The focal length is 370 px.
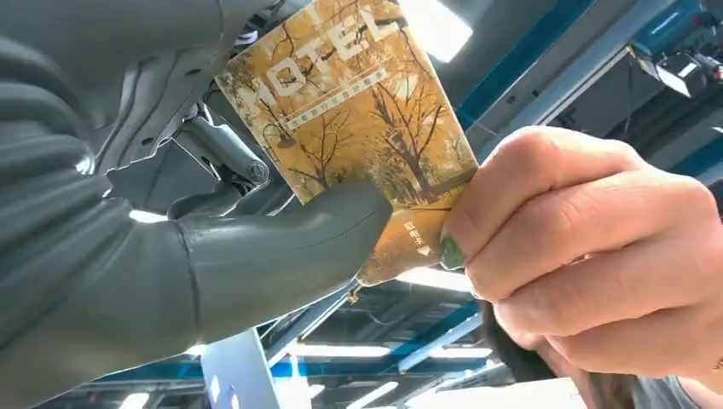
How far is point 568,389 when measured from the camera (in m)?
0.313
